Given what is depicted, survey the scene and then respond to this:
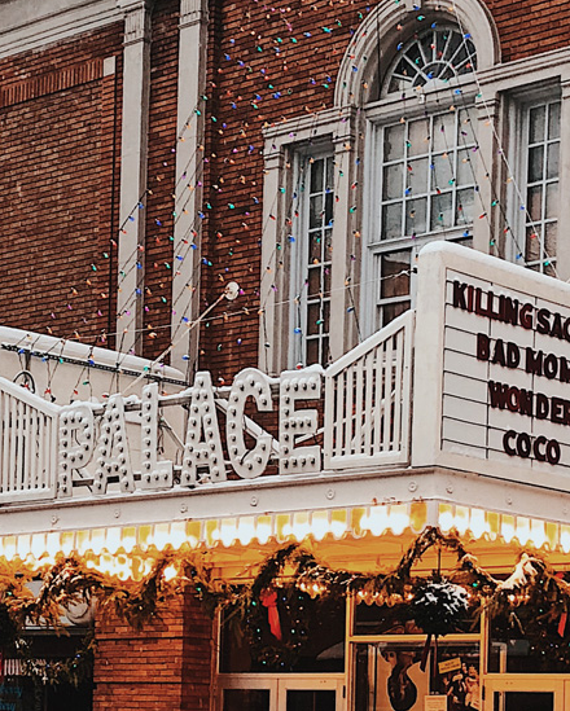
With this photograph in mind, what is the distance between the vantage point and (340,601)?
20.0 meters

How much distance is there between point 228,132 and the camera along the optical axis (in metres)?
21.6

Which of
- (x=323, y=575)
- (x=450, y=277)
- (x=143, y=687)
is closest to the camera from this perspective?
(x=450, y=277)

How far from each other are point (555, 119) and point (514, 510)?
4805 mm

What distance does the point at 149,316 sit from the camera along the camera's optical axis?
2207 centimetres

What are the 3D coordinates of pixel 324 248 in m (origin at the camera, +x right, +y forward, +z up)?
(0.41, 20.74, 1.12)

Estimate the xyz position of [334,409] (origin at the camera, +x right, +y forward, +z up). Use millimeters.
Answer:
(400, 16037, -436)

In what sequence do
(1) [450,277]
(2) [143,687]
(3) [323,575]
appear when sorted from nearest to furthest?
(1) [450,277]
(3) [323,575]
(2) [143,687]

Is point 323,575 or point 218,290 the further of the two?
point 218,290

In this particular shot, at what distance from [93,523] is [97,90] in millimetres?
7208

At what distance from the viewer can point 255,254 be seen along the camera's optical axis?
21.2m

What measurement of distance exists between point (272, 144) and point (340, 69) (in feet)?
3.76

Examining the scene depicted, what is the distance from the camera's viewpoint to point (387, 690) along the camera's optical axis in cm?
1942

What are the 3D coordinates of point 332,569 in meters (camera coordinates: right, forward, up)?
(0.43, 18.10, -1.93)

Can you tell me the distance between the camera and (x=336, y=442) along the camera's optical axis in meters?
16.2

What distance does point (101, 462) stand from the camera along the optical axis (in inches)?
709

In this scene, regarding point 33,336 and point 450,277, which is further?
point 33,336

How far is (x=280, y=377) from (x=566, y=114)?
413 cm

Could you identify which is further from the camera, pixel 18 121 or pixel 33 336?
pixel 18 121

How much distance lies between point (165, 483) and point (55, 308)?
21.1 ft

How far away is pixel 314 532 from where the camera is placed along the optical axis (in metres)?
16.2

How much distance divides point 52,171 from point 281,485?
28.4 ft

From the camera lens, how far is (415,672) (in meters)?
19.2
